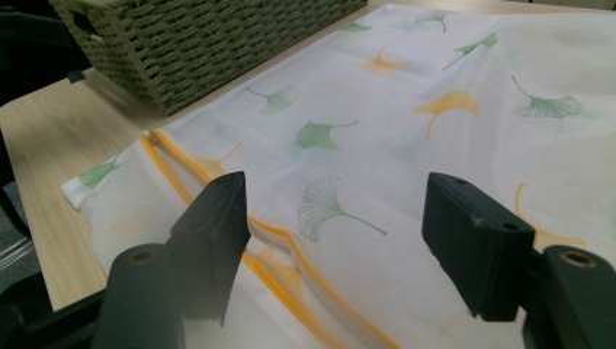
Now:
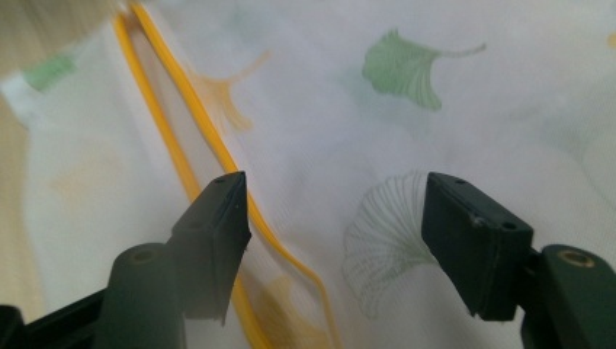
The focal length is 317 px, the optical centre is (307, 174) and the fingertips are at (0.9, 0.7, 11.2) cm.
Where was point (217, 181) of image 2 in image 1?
[215, 181]
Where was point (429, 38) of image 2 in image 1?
[331, 119]
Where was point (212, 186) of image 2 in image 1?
[211, 187]
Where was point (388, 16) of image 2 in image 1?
[305, 116]
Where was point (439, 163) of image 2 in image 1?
[343, 173]
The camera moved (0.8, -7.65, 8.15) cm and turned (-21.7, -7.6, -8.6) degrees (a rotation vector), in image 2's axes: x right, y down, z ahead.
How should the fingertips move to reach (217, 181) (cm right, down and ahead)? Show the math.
Same point in image 1: (215, 181)
Lens distortion: small
Without the rotation = (215, 181) rotated by (21.7, 7.6, 8.6) degrees = (264, 46)
Shift in y = 46 - 181 = -135 px
Pixels from centre = 46 - 174 = -128 px
Depth = (focal length × move down - pixels from centre × move ahead) / shift = (317 × (-7.65) - (-128) × 8.15) / (-135) = (-2425.05 - (-1043.2)) / (-135) = -1381.85 / (-135) = 10.2 cm
Right of the camera = (x - centre x) × depth / focal length = (217 - 307) × 10.2 / 317 = -2.9 cm
Down from the camera = (y - centre y) × depth / focal length = (181 - 174) × 10.2 / 317 = 0.2 cm
From the fingertips = (right, down, depth) - fingertips = (-2.9, 0.2, 10.2) - (0.9, 0.7, 11.2) = (-3.8, -0.5, -1.0) cm
If I closed now, would that point be between the fingertips? maybe
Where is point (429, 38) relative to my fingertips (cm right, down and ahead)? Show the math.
Same point in image 1: (331, 119)
Lens distortion: small
Without the rotation = (331, 119) rotated by (21.7, 7.6, 8.6) degrees = (401, -14)
Shift in y = -14 - 38 = -52 px
Pixels from centre = -14 - 174 = -188 px
Depth = (focal length × move down - pixels from centre × move ahead) / shift = (317 × (-7.65) - (-188) × 8.15) / (-52) = (-2425.05 - (-1532.2)) / (-52) = -892.85 / (-52) = 17.2 cm
Right of the camera = (x - centre x) × depth / focal length = (429 - 307) × 17.2 / 317 = 6.6 cm
Down from the camera = (y - centre y) × depth / focal length = (38 - 174) × 17.2 / 317 = -7.4 cm
From the fingertips = (right, down, depth) - fingertips = (6.6, -7.4, 17.2) - (0.9, 0.7, 11.2) = (5.7, -8.1, 6.0) cm
If I closed now, would that point be between the fingertips? no
